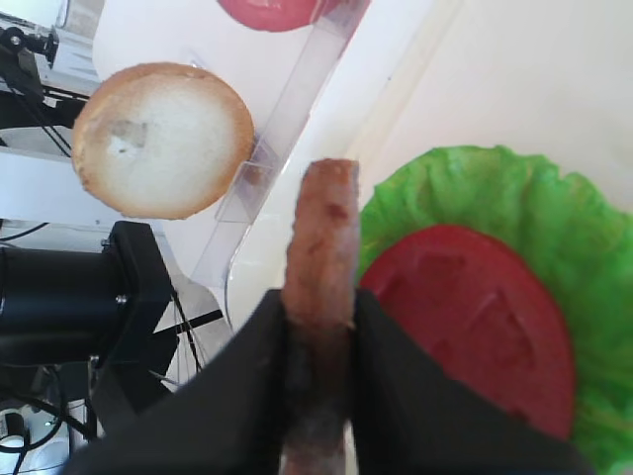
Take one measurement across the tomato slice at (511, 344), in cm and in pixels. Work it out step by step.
Physical size ≈ 7.1 cm
Edges: (406, 237), (574, 408)
Size in the image = sqrt((574 - 406)^2 + (408 - 237)^2) = 240 px
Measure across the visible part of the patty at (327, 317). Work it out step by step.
Physical size ≈ 1.5 cm
Edges: (285, 315), (354, 319)
Size in the image = sqrt((354 - 285)^2 + (319 - 315)^2) = 69 px
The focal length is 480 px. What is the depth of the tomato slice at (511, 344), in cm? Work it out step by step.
Depth = focal length * physical size / size in the image = 480 * 7.1 / 240 = 14.2 cm
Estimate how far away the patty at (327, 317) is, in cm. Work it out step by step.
Depth = focal length * physical size / size in the image = 480 * 1.5 / 69 = 10.4 cm
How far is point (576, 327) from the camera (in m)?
0.13
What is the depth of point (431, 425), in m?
0.06
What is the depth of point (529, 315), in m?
0.13
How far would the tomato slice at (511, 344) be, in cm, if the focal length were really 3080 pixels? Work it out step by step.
Depth = focal length * physical size / size in the image = 3080 * 7.1 / 240 = 91.1 cm
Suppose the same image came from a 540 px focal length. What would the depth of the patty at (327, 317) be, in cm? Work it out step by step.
Depth = focal length * physical size / size in the image = 540 * 1.5 / 69 = 11.7 cm
